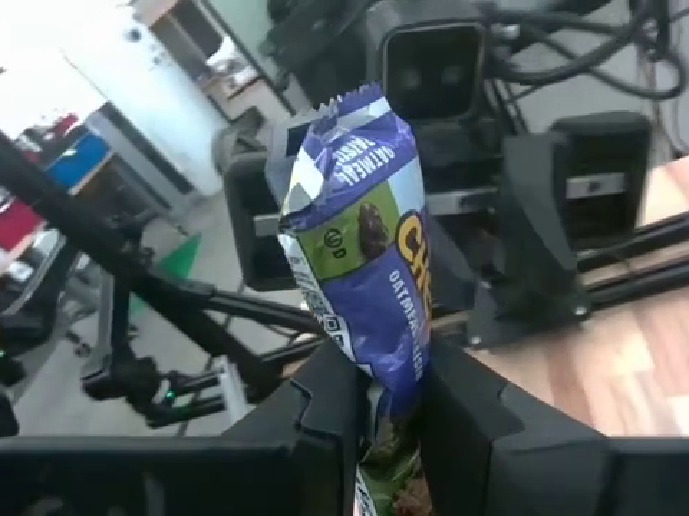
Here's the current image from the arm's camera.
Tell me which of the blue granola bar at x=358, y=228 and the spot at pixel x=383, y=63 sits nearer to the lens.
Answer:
blue granola bar at x=358, y=228
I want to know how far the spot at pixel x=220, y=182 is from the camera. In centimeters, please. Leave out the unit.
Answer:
411.6
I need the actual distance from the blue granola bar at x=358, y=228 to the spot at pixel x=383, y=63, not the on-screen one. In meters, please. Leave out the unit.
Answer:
0.137
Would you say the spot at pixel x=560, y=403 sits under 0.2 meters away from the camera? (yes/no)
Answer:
no
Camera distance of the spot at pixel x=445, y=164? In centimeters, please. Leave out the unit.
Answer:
19.4
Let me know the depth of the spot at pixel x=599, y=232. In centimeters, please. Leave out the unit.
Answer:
21.3
